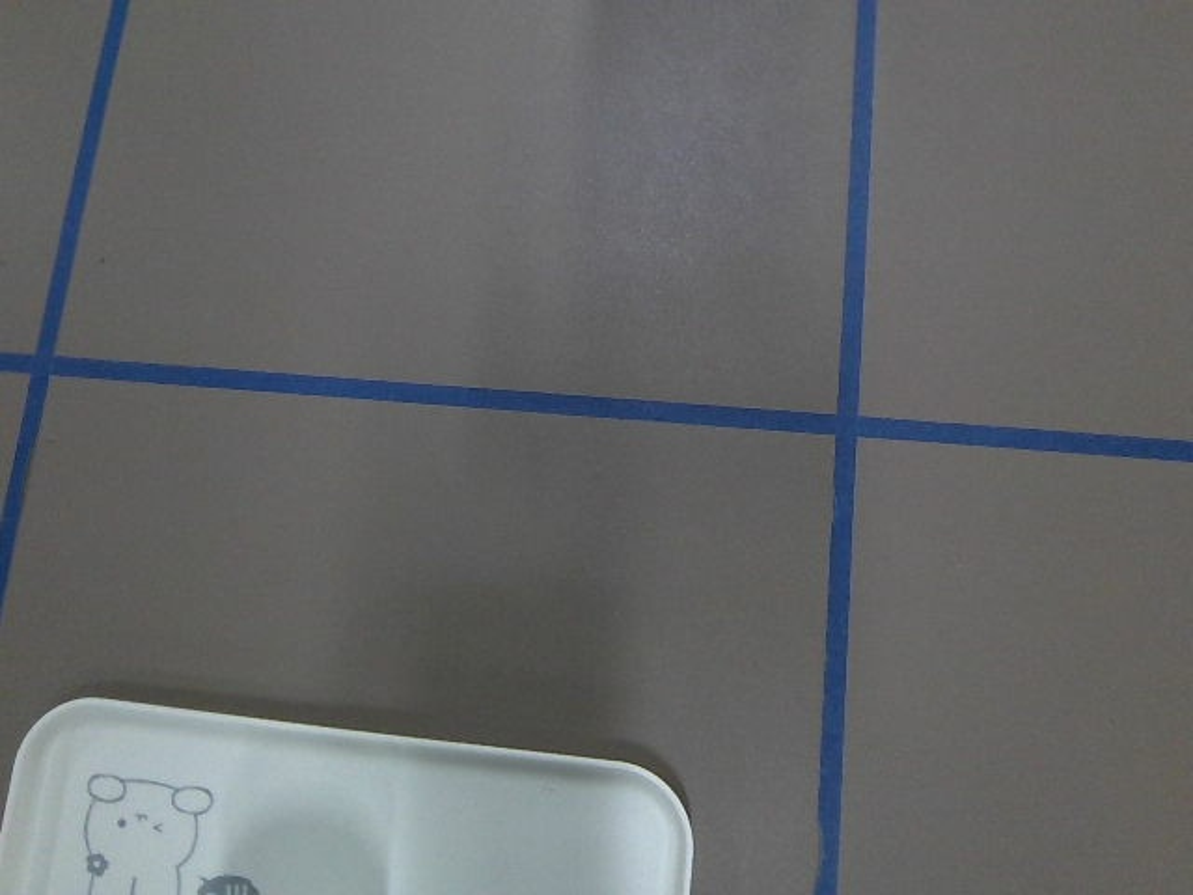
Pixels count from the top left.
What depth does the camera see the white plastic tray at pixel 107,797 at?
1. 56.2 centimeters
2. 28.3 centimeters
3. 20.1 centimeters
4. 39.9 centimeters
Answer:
4.
